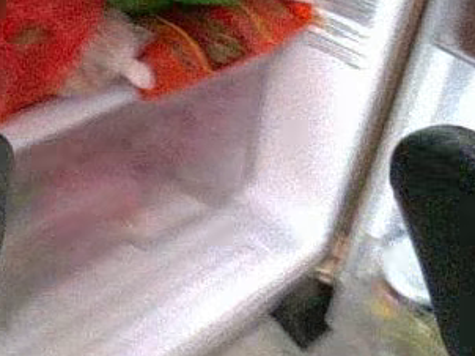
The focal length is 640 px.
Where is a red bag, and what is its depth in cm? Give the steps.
Location: (19, 60)
Edges: (6, 1), (78, 59)
Apparent size = sqrt((78 - 6)^2 + (59 - 1)^2) = 92 px
Physical size: about 7.4 cm
Distance = focal length * physical size / apparent size = 640 * 7.4 / 92 = 51.5 cm
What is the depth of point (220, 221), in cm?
81.9
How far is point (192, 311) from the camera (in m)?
0.746
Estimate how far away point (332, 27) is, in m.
0.648
